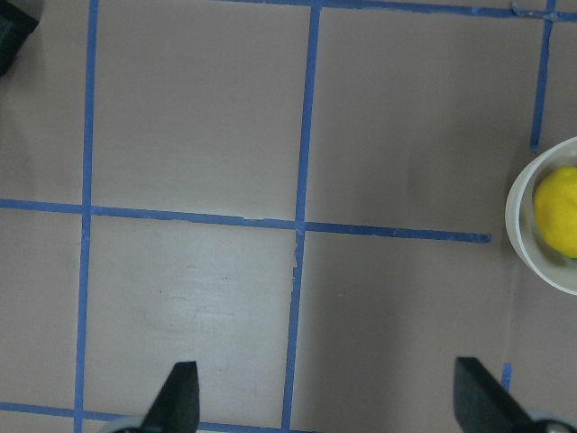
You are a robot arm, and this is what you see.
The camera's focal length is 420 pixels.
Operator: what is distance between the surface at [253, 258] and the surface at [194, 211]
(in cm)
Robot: Best guess: 8 cm.
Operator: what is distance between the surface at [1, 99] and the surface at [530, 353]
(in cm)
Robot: Best guess: 65 cm.
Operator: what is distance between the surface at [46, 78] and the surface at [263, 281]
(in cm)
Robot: Best guess: 33 cm.
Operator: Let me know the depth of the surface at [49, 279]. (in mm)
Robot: The surface at [49, 279] sits about 477 mm away.
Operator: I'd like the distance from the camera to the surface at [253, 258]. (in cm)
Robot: The surface at [253, 258] sits about 47 cm away.
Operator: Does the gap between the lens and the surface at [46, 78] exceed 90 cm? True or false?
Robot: false
